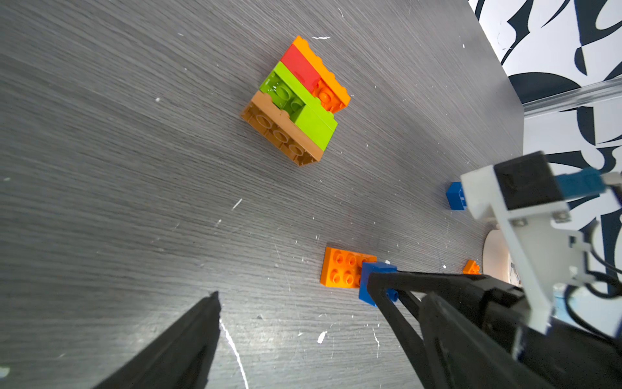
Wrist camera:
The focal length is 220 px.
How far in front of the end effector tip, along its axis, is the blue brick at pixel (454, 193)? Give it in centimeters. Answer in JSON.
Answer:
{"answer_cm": 23.6}
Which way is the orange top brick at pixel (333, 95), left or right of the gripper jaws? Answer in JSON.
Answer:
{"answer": "right"}
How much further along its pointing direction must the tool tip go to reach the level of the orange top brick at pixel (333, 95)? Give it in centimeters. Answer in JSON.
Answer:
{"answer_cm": 14.2}
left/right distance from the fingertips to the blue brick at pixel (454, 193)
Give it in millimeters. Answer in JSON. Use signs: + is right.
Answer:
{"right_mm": 218}
